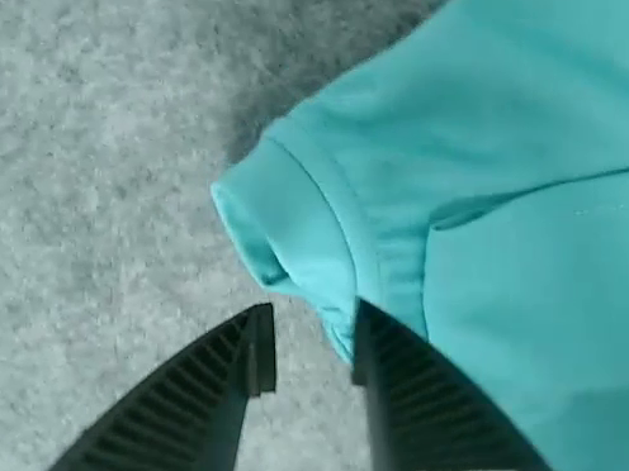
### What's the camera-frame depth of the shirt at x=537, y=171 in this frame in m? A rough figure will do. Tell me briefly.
0.18 m from the camera.

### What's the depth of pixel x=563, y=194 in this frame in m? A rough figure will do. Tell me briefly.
0.18 m from the camera.

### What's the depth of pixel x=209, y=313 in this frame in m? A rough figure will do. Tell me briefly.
0.20 m from the camera.

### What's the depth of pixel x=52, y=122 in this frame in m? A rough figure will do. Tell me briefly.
0.18 m from the camera.

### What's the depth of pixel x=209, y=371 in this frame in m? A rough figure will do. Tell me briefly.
0.11 m from the camera.

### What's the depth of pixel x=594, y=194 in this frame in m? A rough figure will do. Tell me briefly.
0.18 m from the camera.

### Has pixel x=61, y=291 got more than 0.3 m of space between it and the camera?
no

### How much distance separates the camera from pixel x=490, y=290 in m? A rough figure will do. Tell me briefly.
It's about 0.18 m away.

